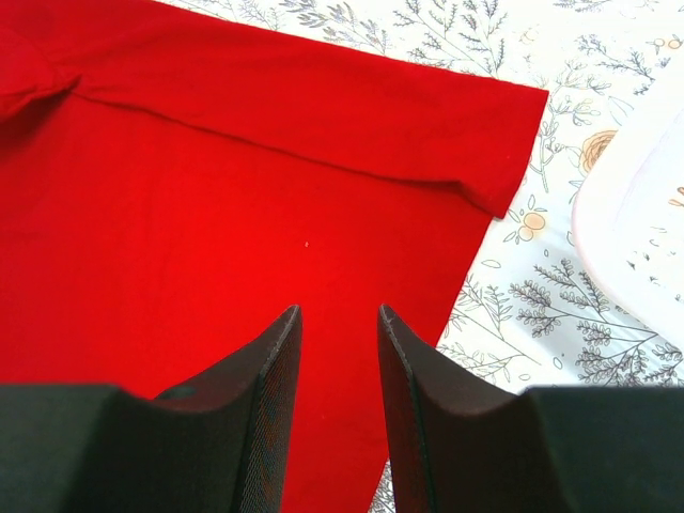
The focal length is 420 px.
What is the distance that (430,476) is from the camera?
0.208 feet

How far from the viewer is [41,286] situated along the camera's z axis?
318mm

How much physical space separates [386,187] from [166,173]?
0.170 m

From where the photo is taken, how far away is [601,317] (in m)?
0.246

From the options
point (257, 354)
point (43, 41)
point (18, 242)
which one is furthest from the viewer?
point (43, 41)

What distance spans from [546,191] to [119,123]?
0.331 m

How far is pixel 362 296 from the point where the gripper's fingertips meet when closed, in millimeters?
123

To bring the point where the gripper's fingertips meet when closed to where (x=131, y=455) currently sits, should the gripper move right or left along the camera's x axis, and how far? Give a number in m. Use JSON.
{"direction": "left", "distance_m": 0.018}

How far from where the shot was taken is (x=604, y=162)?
16.3 cm

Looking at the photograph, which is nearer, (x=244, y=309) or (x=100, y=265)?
(x=244, y=309)

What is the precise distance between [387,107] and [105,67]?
0.250 meters

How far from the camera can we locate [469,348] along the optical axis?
25.4 centimetres

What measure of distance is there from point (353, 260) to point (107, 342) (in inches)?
7.27

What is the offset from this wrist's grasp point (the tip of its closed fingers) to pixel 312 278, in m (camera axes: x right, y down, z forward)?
(-0.019, -0.008, 0.131)

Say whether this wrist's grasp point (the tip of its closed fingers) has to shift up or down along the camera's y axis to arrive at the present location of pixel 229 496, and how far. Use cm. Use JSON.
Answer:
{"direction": "down", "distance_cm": 1.8}

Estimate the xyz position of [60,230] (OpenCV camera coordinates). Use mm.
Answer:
(-222, -24, 327)

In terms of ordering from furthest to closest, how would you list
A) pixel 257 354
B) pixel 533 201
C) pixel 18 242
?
pixel 18 242, pixel 533 201, pixel 257 354

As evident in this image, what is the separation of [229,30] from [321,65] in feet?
0.295

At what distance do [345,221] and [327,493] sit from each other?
0.169 metres

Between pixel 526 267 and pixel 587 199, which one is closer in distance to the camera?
pixel 587 199

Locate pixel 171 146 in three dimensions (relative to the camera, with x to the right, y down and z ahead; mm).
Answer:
(-134, -89, 327)

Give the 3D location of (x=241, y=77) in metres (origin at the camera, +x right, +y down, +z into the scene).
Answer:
(-0.080, -0.144, 0.328)

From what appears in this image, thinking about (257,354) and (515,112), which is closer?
(257,354)

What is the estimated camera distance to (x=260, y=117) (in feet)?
1.036

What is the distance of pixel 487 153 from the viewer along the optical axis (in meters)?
0.270

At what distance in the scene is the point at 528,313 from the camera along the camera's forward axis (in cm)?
25.3

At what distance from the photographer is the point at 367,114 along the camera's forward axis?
0.981 feet
